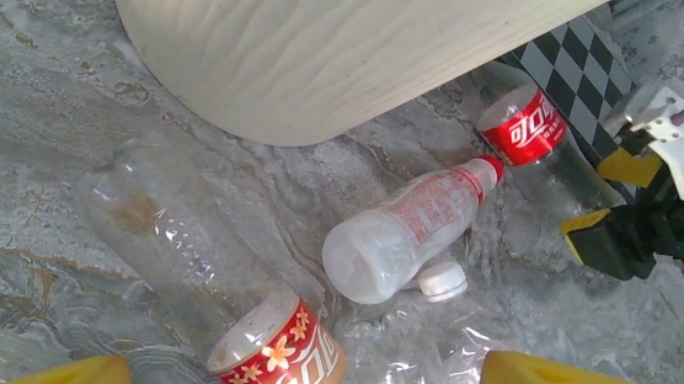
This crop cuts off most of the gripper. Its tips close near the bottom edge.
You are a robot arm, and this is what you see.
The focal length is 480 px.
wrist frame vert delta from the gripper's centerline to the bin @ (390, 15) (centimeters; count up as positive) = 5.6
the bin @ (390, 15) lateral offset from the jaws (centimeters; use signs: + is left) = -3.3
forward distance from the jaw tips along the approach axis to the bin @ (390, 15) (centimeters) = 12.8
